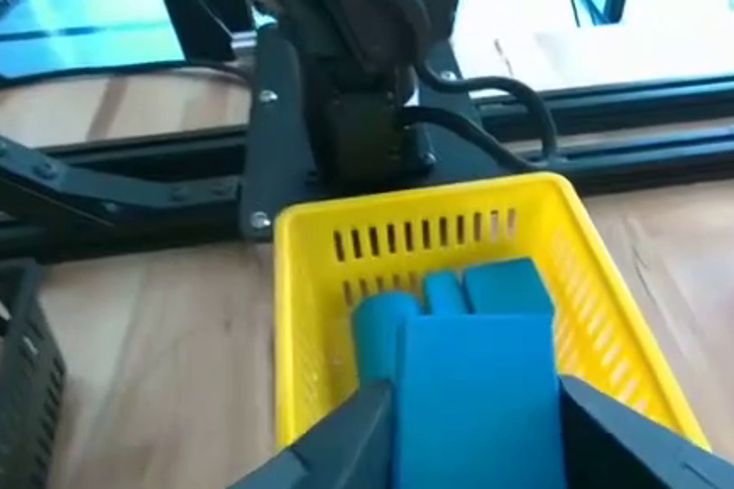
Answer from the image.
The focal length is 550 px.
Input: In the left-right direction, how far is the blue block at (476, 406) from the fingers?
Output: Probably 0.2 cm to the left.
